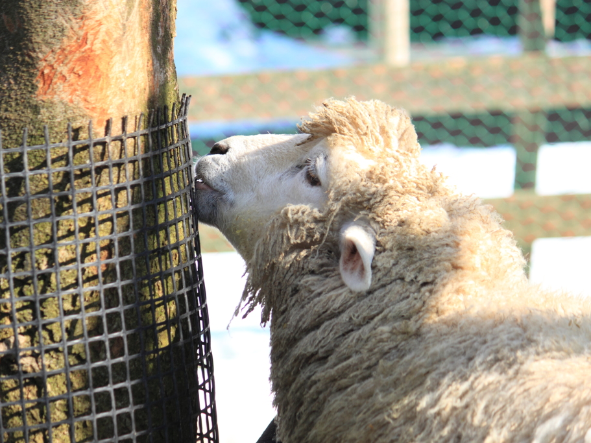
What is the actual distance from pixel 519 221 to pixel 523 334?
6476 mm

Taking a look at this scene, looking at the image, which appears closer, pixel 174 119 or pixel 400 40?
pixel 174 119

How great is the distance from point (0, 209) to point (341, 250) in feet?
3.01

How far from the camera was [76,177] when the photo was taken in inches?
108

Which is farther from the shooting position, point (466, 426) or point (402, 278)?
point (402, 278)

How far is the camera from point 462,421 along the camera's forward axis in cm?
257

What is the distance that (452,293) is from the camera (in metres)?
2.99

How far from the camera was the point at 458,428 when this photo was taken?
8.42 ft

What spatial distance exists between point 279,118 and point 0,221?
20.8 feet

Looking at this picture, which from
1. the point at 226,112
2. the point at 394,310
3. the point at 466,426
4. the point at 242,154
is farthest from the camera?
the point at 226,112

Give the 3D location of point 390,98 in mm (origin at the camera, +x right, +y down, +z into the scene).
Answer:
(677, -871, 8953)

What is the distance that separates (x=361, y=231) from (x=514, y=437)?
2.76 feet

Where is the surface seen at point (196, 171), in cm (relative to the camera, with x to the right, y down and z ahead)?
(-30, -15, 384)

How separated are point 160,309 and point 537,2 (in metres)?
7.30

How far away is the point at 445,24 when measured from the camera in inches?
476

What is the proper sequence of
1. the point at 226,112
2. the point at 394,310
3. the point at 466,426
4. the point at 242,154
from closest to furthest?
1. the point at 466,426
2. the point at 394,310
3. the point at 242,154
4. the point at 226,112

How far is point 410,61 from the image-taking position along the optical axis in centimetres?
951

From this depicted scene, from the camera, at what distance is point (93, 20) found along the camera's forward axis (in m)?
2.70

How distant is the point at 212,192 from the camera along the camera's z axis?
3781 millimetres

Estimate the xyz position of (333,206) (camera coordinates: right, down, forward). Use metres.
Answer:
(0.10, -0.04, 3.38)

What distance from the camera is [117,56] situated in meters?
2.80

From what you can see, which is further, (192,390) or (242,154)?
(242,154)

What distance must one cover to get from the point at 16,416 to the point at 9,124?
2.08ft
